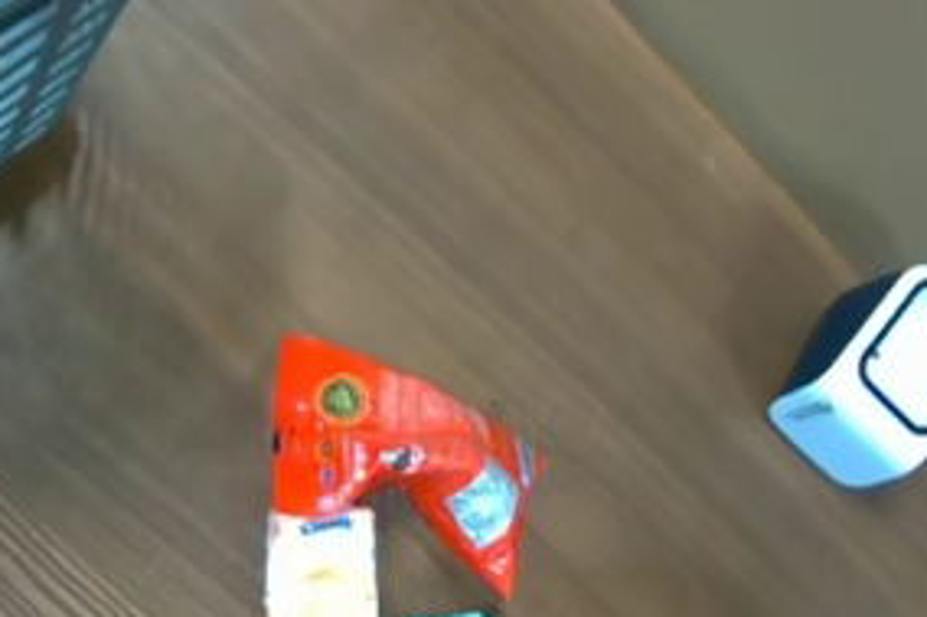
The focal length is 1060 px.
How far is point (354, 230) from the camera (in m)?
0.604
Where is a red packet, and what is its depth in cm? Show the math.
Pixel: (370, 429)
Edges: (274, 415), (524, 511)
Apparent span = √((524 - 274)² + (511 - 415)²) = 268 px
Physical span ≈ 13.5 cm
Depth = focal length × physical span / apparent span = 1060 × 13.5 / 268 = 53.4 cm
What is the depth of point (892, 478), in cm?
66.4
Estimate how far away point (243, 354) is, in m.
0.559
